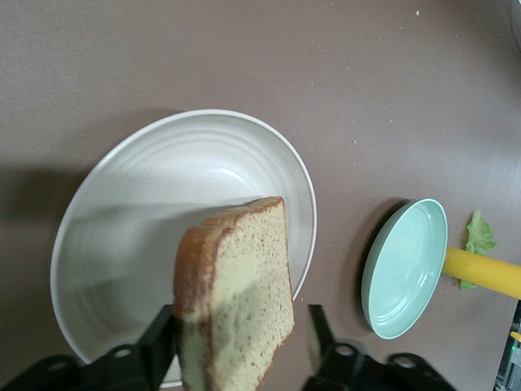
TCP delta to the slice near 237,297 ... Left 0.2cm, up 1.5cm, back 1.0cm.
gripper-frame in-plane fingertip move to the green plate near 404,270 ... Right 22.6cm, down 7.4cm.
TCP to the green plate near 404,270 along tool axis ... 31.1cm.
